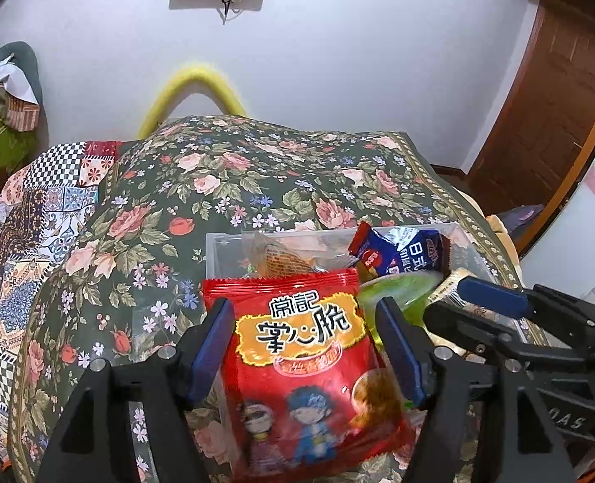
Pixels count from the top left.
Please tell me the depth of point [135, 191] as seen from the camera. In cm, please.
About 30.4 cm.
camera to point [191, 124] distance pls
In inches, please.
About 18.3 in.
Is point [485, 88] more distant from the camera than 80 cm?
Yep.
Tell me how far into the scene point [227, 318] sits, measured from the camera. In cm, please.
About 10.7 cm.
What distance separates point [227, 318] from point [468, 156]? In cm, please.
About 242.5 cm.
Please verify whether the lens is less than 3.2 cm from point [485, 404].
Nope.
